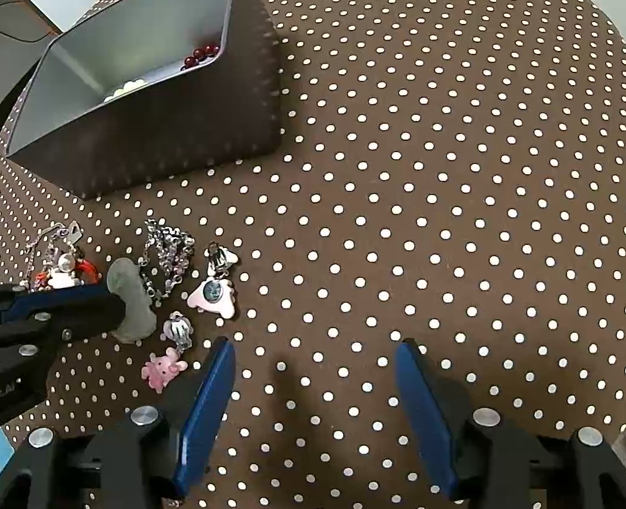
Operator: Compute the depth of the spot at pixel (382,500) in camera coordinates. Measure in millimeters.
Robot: 129 millimeters.
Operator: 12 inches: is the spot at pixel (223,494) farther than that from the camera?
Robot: No.
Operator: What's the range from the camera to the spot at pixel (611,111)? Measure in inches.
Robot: 5.6 inches.
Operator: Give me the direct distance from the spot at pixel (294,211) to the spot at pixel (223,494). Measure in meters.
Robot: 0.140 meters.
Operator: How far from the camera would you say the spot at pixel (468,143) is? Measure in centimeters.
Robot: 15.8 centimeters.
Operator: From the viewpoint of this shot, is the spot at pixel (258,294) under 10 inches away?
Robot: Yes.
